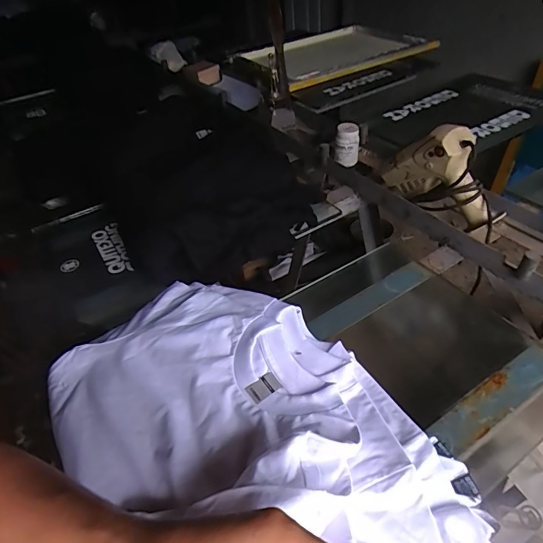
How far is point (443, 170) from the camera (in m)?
0.87
